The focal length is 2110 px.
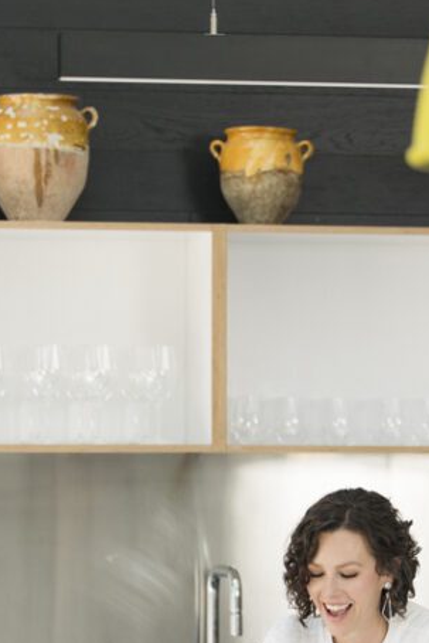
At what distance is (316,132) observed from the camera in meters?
5.66

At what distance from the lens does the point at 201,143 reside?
5600 millimetres

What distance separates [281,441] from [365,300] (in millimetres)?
510

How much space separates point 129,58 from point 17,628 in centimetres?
185

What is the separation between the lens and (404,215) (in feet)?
18.6

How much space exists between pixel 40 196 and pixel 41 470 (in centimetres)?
75

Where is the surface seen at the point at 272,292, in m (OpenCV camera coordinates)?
(0.15, -0.08, 5.58)

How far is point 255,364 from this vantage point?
18.4 feet

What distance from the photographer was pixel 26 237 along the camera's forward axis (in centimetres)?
546

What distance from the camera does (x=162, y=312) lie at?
5.54 meters

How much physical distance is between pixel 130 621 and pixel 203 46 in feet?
6.15

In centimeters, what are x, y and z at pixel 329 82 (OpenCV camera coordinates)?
(24, -50, 442)

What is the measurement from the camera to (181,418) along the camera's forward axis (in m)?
5.48

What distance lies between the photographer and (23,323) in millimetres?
5506

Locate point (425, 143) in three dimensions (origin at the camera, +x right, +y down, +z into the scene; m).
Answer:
(0.23, -0.19, 2.27)

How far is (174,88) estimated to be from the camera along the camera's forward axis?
18.4 ft

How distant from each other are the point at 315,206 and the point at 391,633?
6.40ft

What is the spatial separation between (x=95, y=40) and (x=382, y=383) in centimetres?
168
